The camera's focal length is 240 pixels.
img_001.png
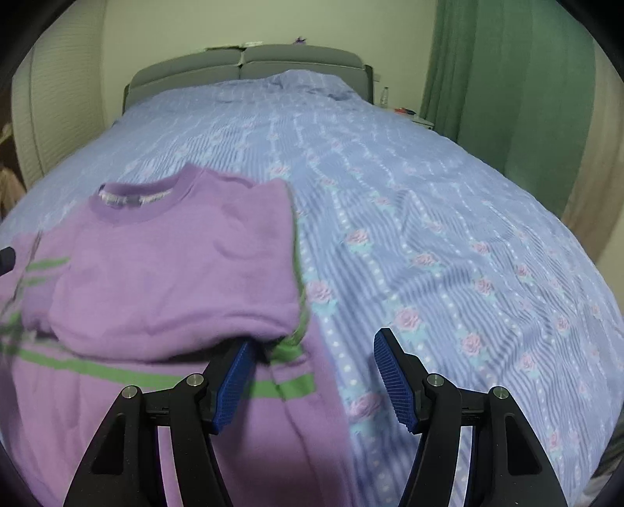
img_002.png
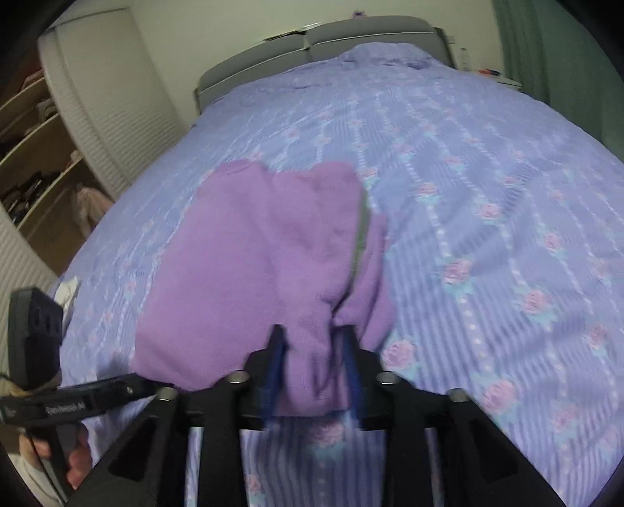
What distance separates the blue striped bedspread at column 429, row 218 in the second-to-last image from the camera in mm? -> 228 millimeters
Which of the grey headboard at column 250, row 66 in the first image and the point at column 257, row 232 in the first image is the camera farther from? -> the grey headboard at column 250, row 66 in the first image
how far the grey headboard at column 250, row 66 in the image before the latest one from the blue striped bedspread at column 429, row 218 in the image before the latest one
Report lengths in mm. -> 1617 millimeters
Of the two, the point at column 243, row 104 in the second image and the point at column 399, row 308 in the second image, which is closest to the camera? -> the point at column 399, row 308 in the second image
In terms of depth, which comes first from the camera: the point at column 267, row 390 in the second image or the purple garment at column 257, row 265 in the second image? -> the point at column 267, row 390 in the second image
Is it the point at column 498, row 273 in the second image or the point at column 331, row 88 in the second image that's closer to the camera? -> the point at column 498, row 273 in the second image
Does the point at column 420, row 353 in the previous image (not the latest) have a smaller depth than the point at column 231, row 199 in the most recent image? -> yes
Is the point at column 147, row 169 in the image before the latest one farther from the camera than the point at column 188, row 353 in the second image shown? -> yes
